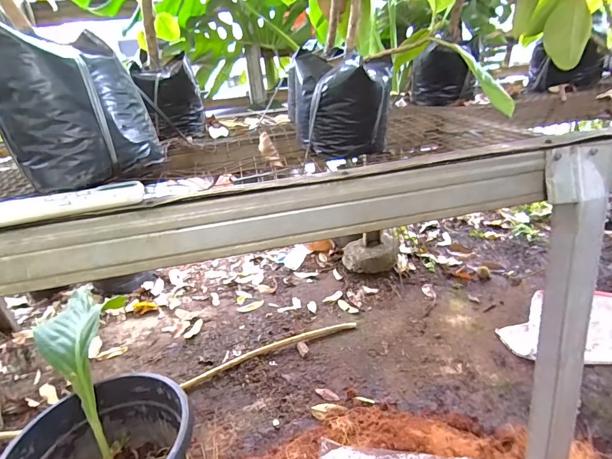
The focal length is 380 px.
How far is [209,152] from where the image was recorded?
2.477ft

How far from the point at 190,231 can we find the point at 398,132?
48.1 centimetres

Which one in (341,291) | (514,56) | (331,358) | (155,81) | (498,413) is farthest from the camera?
(514,56)

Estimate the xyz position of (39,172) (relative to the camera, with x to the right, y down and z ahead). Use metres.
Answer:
(-0.354, -0.076, 0.498)

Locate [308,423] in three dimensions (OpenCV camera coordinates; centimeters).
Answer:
(0.8, 49.6, 96.0)

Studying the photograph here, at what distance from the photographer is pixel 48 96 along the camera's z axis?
1.518 ft

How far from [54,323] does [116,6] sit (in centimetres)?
102.1

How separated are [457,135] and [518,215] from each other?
57.16 inches

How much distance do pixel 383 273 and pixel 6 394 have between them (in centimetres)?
133.6

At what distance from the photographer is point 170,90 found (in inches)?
31.04

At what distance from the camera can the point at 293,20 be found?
1.501m

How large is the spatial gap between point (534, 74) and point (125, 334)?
158.2 centimetres

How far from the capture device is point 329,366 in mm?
1151

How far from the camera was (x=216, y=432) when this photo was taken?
0.967 m

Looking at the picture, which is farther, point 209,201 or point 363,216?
point 363,216

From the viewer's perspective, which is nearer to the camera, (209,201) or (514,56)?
(209,201)

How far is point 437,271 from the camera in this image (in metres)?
1.539

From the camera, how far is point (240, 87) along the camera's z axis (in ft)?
5.323

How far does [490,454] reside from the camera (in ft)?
2.633

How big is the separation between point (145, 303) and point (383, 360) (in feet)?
3.169

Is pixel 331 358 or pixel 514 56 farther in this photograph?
pixel 514 56

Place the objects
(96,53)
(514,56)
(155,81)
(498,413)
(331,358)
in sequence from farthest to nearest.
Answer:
(514,56), (331,358), (498,413), (155,81), (96,53)

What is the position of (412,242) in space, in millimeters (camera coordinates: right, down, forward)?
(495, 61, 1754)
